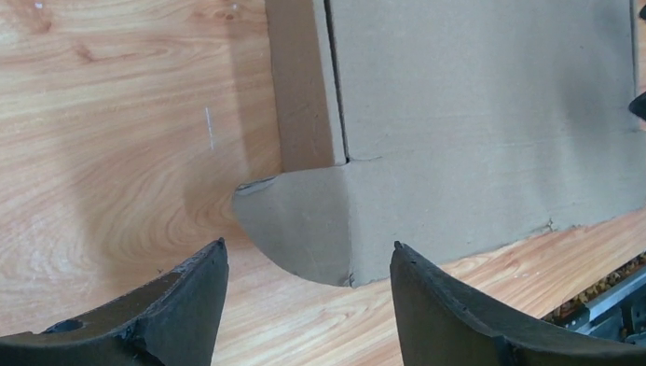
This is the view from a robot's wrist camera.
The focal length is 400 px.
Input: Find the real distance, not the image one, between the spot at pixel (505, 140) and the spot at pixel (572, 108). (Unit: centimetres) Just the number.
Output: 6.8
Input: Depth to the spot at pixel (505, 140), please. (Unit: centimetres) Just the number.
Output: 23.3
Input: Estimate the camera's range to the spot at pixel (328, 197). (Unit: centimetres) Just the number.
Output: 18.2
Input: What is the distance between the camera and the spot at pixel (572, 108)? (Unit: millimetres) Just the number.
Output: 263
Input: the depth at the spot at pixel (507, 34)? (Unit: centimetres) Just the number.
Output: 23.6
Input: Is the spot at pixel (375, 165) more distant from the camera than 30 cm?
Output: no
